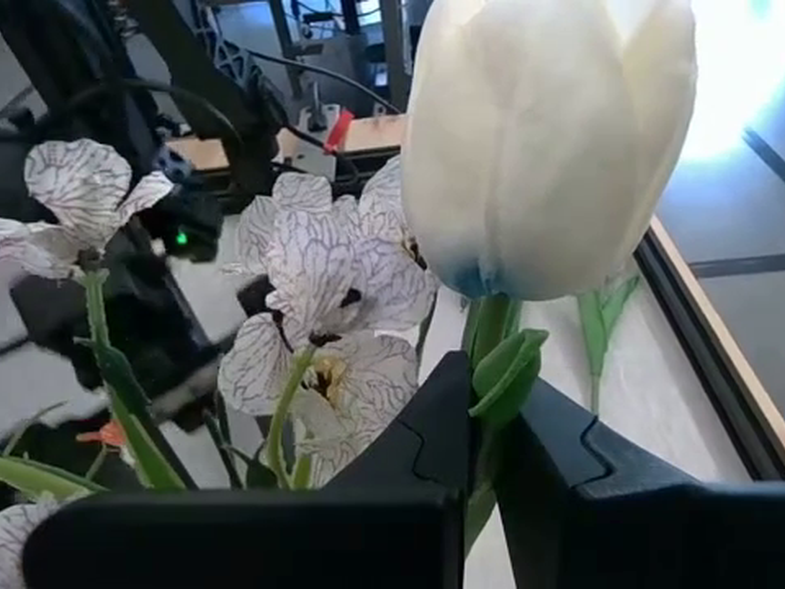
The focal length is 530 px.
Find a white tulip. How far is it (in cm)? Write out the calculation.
Pixel: (547, 139)
Opposite edges: (403, 150), (681, 150)
Span in the image = 681 - 403 = 278 px
Real span ≈ 4.1 cm
Depth = focal length × real span / span in the image = 530 × 4.1 / 278 = 7.8 cm
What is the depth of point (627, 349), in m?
0.413
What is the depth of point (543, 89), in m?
0.070
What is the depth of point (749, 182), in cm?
189.2
